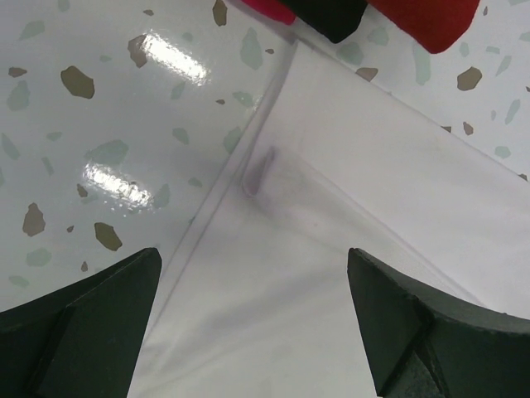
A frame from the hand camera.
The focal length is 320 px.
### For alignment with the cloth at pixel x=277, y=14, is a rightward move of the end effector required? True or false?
true

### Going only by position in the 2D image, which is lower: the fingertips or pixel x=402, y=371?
pixel x=402, y=371

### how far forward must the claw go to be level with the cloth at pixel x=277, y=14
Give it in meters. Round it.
0.11 meters

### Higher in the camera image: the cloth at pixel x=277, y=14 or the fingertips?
the cloth at pixel x=277, y=14

